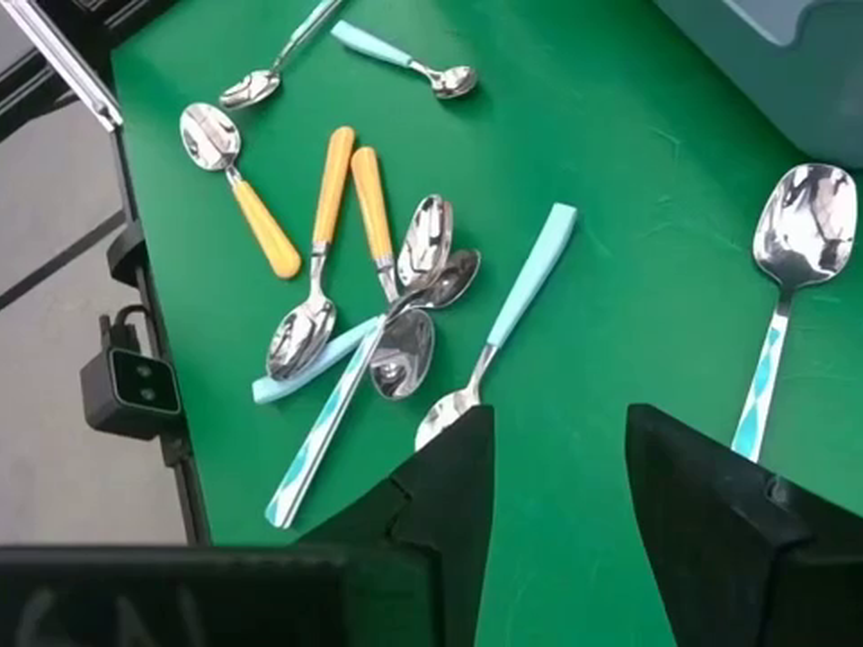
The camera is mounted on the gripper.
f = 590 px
[request] Relative to the gripper, is the teal-and-white patterned handle at 281,509 on the right or the left in this photo?
[reply] left
[request] In the image, does the teal-and-white patterned handle at 281,509 appear up or down from the light-blue handle at 561,218?
[reply] down
[request] in this photo, which way does the light-blue handle at 561,218 have to slide to end up at the teal-and-white patterned handle at 281,509: right or left?
[reply] left
